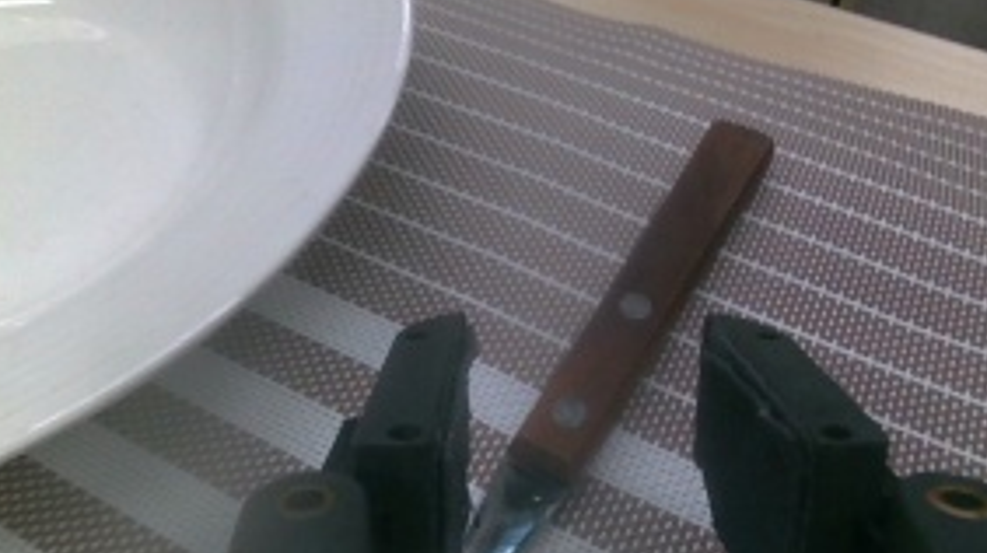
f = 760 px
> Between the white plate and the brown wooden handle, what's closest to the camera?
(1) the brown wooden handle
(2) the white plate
1
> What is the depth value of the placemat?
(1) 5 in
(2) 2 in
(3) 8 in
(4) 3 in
3
